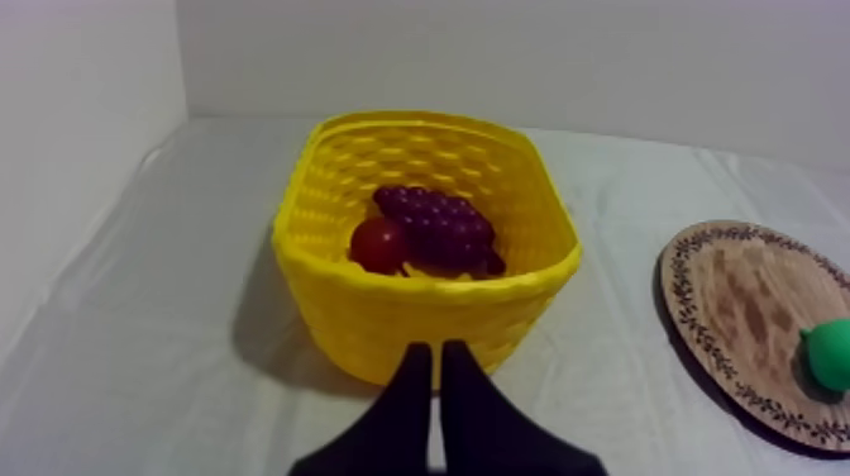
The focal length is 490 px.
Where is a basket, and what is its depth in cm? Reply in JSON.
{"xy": [380, 317], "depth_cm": 26.2}
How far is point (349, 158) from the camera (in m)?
0.423
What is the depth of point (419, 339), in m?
0.272
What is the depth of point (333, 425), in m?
0.293
